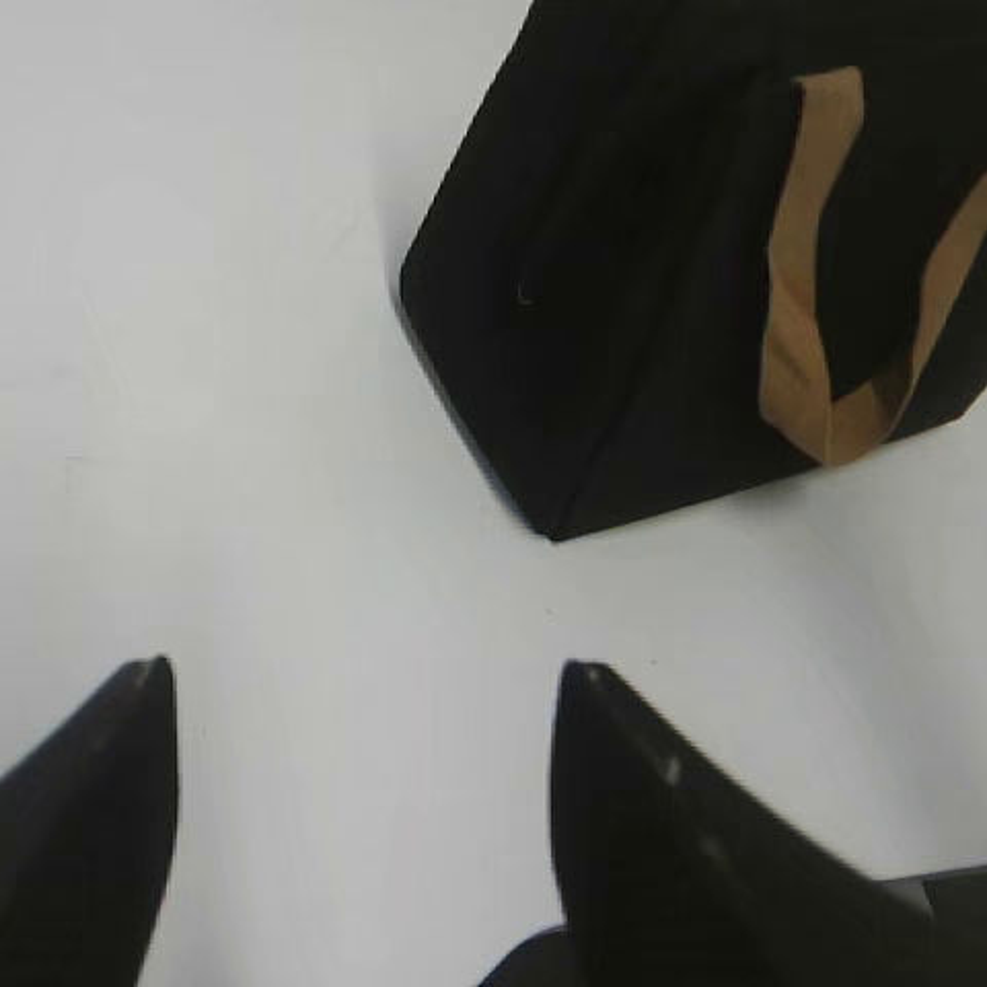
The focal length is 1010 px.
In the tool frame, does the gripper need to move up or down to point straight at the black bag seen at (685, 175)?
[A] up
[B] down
[A]
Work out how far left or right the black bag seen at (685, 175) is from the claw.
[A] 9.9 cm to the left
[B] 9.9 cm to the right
[B]
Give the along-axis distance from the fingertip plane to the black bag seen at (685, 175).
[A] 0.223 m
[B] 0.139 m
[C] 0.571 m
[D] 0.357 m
[A]
